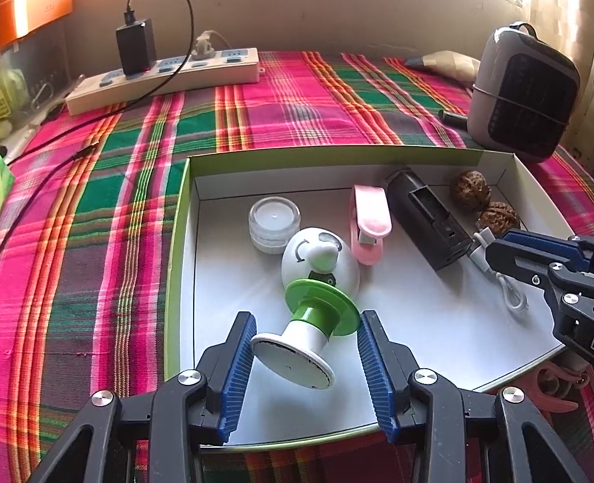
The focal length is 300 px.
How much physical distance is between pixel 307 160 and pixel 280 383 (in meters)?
0.122

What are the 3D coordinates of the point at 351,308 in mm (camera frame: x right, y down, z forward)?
(20, 25, 110)

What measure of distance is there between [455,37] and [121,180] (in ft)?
2.062

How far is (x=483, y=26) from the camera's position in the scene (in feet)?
1.375

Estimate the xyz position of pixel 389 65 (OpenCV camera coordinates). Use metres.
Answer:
(0.145, -0.279, 0.406)

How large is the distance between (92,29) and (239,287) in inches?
21.50

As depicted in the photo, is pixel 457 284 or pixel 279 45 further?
pixel 279 45

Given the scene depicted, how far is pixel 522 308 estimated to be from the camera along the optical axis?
0.138 m

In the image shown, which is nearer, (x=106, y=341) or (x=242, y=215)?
(x=106, y=341)

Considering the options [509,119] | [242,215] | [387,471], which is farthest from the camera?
[509,119]

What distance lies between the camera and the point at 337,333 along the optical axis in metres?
0.118

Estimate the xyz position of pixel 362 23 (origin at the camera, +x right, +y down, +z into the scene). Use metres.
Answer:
(0.115, -0.392, 0.432)

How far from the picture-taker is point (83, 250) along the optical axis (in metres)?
0.159

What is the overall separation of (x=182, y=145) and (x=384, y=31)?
17.90 inches

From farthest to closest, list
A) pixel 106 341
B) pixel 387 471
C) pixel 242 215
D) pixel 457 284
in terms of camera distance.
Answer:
pixel 242 215
pixel 457 284
pixel 106 341
pixel 387 471

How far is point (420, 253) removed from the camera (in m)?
0.167

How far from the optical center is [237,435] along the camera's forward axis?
0.344ft

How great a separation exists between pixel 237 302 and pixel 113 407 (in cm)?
8.6

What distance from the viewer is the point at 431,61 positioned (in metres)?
0.390

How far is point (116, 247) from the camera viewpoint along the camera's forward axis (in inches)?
6.39

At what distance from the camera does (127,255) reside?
0.523ft

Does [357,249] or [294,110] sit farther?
[294,110]
